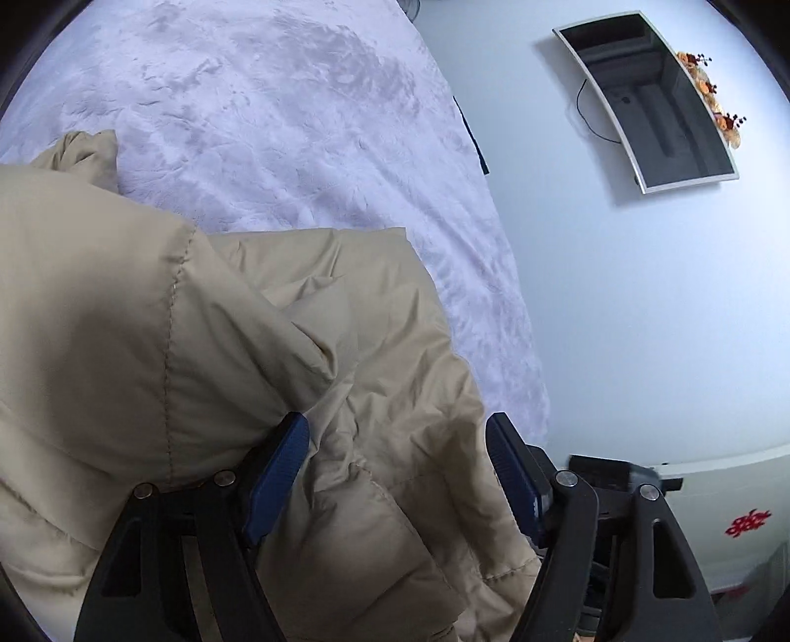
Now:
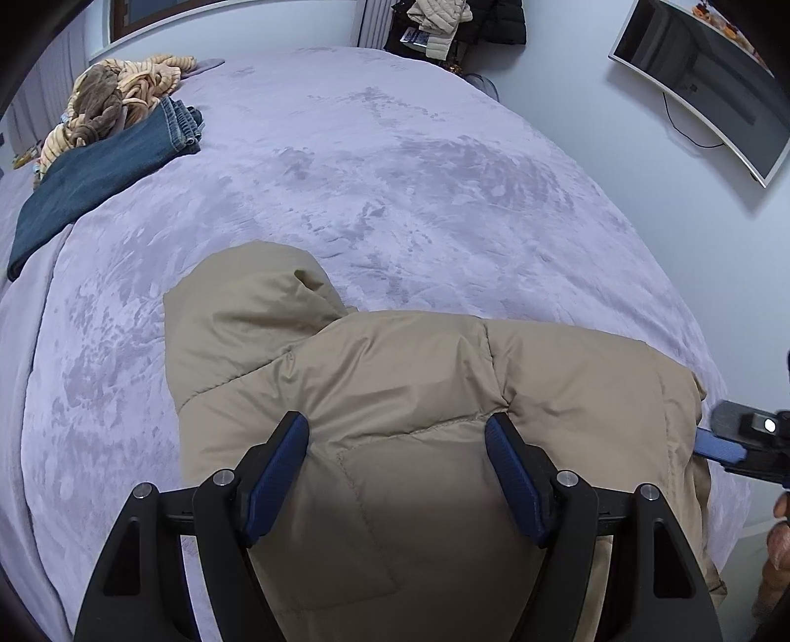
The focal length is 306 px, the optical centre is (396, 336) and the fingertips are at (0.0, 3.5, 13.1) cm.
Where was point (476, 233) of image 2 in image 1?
[300, 107]
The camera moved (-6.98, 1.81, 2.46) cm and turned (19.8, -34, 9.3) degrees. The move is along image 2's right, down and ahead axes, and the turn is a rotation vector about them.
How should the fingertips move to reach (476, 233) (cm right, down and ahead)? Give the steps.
Match in image 1: (300, 107)
Lens distortion: too large to triangulate
Depth by eye ≈ 30.9 cm
Right of the camera ≈ 8.6 cm
Down from the camera ≈ -11.1 cm
From the fingertips = (right, down, depth) - fingertips = (8.6, -11.1, 30.9) - (0.0, 3.5, 13.1) = (8.6, -14.6, 17.8) cm
Would the fingertips close on that exact spot? no
